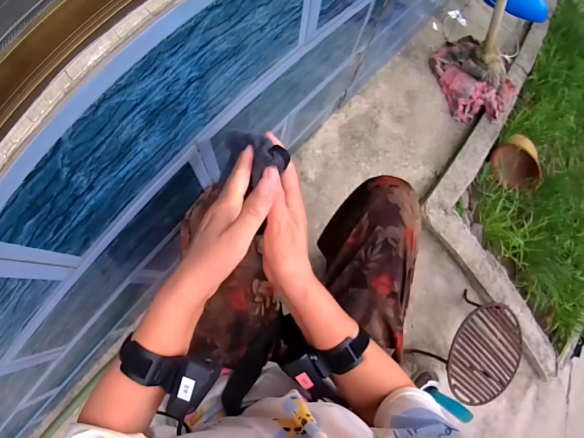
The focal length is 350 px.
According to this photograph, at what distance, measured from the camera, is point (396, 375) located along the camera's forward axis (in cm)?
36.8

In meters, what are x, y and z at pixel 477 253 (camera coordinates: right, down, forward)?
(0.530, 0.079, 0.888)

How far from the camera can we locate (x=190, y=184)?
45.9 cm

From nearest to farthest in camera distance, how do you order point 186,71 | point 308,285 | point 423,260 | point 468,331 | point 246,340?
point 186,71
point 308,285
point 246,340
point 468,331
point 423,260

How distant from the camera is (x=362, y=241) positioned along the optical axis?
0.483 m

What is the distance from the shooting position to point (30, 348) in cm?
35.4

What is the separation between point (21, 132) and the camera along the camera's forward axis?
0.166m

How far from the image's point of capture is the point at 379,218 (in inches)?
18.56

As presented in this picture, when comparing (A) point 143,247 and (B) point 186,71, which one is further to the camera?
(A) point 143,247

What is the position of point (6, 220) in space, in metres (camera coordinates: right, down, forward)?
(-0.198, -0.004, 0.186)

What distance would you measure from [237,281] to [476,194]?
0.907m

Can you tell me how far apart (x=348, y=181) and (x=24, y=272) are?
2.700 feet

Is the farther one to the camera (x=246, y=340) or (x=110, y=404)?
(x=246, y=340)

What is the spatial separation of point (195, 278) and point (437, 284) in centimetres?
83.5

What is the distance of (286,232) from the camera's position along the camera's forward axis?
32.6 cm

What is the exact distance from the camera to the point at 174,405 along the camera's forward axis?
0.916 feet

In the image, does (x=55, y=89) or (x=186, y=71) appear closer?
(x=55, y=89)

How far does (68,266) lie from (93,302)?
6.41 inches

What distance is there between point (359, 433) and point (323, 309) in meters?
0.132

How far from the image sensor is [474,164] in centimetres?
92.7

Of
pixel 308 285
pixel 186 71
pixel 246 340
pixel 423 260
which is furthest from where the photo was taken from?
pixel 423 260

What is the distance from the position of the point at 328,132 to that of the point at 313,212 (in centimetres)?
23.0

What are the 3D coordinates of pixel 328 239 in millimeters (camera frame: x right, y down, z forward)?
(69, 38, 657)
